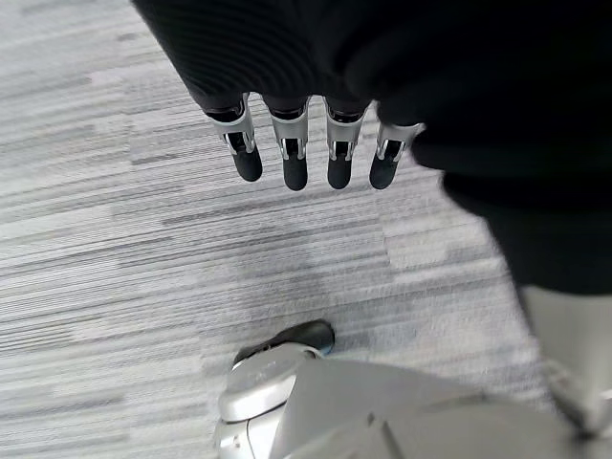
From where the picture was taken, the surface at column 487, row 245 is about 490 mm away.
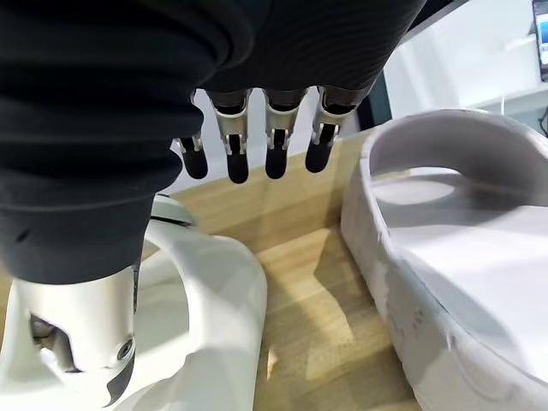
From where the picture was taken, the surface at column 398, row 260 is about 93 mm away.
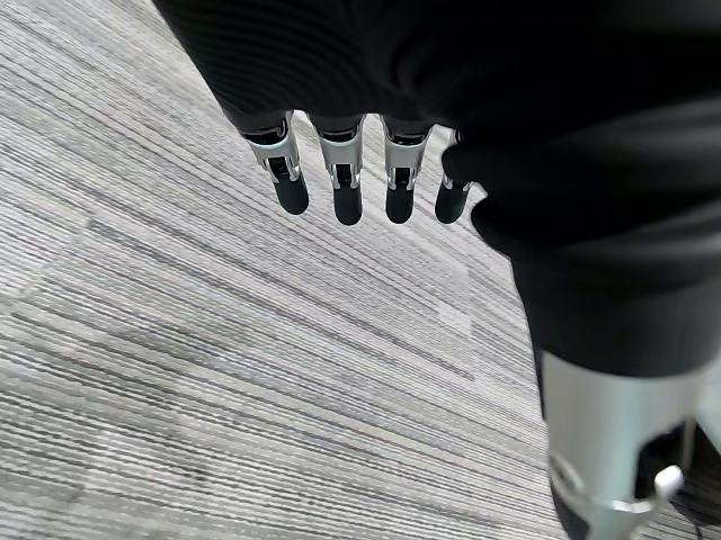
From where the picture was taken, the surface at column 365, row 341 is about 365 mm away.
